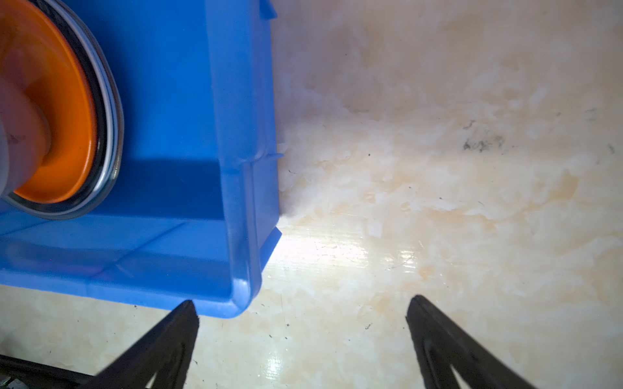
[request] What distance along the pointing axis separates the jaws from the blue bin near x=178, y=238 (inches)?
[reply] 3.3 in from the fingertips.
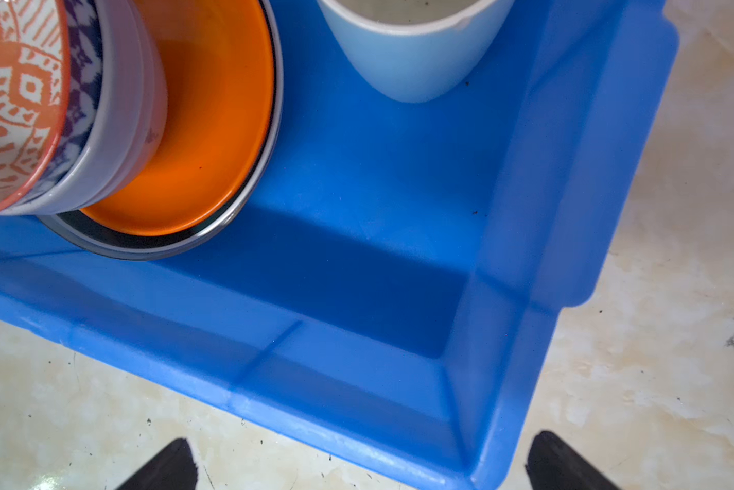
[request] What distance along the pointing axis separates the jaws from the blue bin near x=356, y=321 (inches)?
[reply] 4.9 in from the fingertips.
